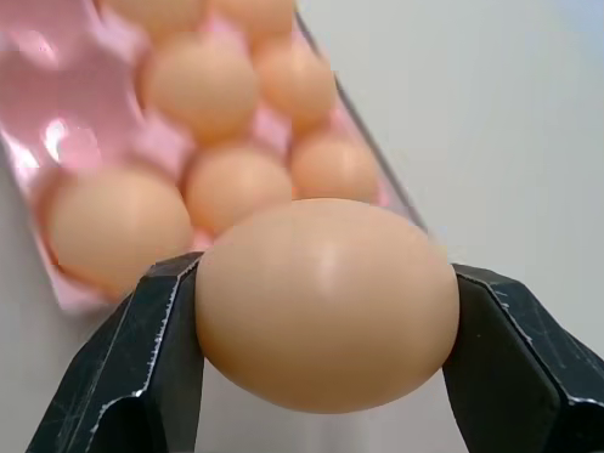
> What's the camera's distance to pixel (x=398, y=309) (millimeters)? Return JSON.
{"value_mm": 79}
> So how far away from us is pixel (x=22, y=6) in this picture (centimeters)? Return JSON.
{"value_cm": 17.9}
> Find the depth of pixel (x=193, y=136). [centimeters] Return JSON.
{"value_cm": 17.0}
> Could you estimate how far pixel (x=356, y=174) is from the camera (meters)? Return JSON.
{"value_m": 0.189}
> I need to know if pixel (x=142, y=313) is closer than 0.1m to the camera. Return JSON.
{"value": true}
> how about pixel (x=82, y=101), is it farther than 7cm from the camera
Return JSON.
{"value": true}
